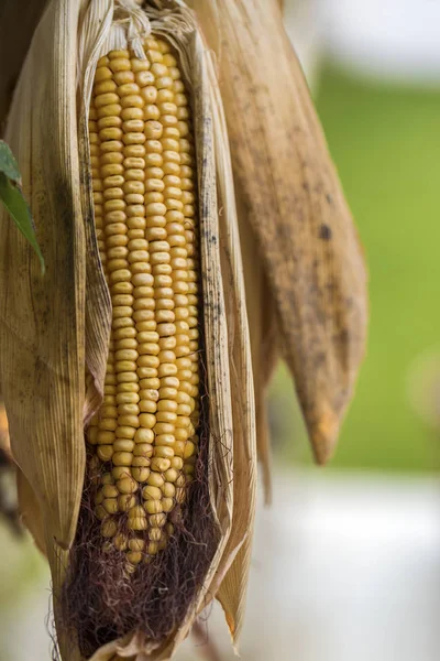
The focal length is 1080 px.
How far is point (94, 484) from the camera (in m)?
0.388
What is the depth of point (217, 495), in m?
0.393
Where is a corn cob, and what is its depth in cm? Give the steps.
Pixel: (144, 296)
Edge pixels: (144, 45), (149, 561)
Size in the image = √((149 − 144)² + (561 − 45)²) = 516 px
True size ≈ 18.5 cm
Distance from the camera = focal length × true size / size in the image = 1080 × 18.5 / 516 = 38.7 cm
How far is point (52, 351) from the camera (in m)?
0.378
